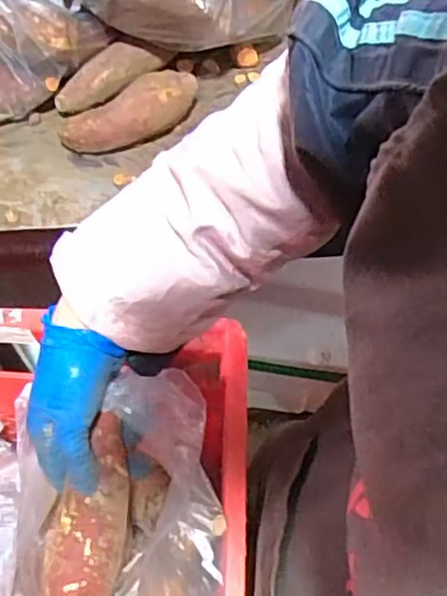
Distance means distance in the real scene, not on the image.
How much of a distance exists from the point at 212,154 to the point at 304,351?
24.34 inches

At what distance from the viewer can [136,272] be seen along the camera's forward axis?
1.278 ft

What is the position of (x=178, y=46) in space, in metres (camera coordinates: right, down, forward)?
(-0.044, -0.242, 0.636)

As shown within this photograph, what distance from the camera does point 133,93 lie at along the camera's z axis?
0.606 m

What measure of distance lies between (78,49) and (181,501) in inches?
16.43

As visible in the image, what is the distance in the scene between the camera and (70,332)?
0.403 m

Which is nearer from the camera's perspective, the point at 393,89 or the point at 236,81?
the point at 393,89

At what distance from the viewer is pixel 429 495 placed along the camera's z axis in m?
0.185

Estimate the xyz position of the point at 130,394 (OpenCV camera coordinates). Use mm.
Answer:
(-61, 63, 426)

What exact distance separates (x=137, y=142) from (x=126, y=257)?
0.265 meters

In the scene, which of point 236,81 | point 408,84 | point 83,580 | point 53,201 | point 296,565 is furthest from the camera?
point 236,81

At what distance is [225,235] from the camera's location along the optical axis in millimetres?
379

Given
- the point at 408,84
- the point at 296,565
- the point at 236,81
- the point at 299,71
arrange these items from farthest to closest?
the point at 236,81 → the point at 296,565 → the point at 299,71 → the point at 408,84

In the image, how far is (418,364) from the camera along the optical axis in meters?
0.201

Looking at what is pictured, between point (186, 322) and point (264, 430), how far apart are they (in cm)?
98.9

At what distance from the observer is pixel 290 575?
347mm

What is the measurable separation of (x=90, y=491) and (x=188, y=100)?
377mm

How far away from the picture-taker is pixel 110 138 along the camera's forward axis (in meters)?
0.612

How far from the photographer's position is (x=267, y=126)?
0.356 meters

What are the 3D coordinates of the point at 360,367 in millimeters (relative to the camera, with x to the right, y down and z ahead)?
(45, 23, 222)

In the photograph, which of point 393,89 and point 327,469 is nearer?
point 393,89

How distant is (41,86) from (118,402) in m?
0.344

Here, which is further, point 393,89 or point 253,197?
point 253,197
